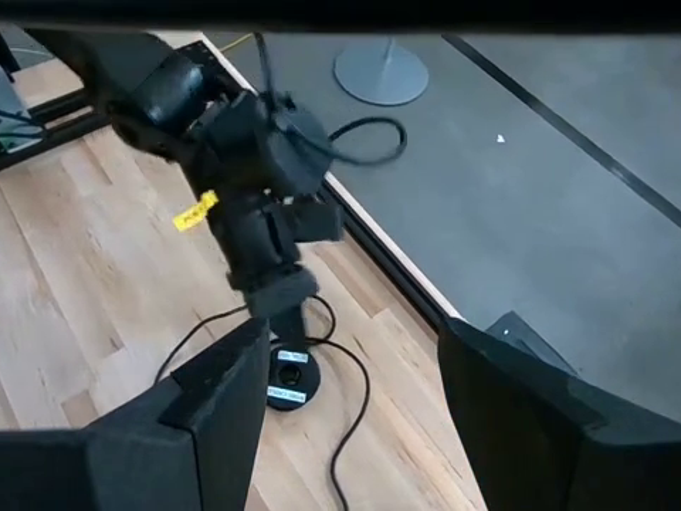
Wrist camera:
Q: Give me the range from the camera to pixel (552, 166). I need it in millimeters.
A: 1894 millimeters.
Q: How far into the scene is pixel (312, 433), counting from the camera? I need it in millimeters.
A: Close to 503 millimeters.
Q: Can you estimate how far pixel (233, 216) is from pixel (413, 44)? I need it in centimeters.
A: Approximately 210.7 centimeters.
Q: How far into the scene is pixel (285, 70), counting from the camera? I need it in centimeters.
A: Around 199.6 centimeters.
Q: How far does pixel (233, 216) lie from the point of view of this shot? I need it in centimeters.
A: Somewhere near 37.3 centimeters.
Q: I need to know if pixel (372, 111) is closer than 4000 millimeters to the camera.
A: yes
